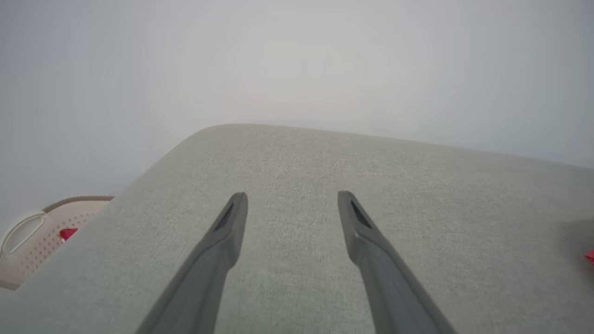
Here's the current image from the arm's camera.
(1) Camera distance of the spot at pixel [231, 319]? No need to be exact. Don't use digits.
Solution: fifteen centimetres
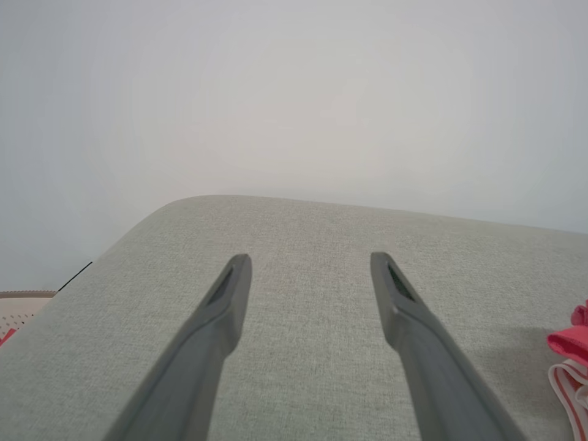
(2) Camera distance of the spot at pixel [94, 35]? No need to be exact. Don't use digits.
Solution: forty-six centimetres
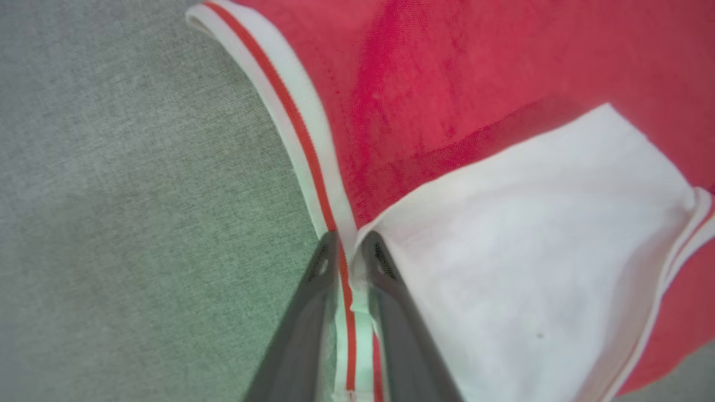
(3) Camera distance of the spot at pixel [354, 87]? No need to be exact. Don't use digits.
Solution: ten centimetres
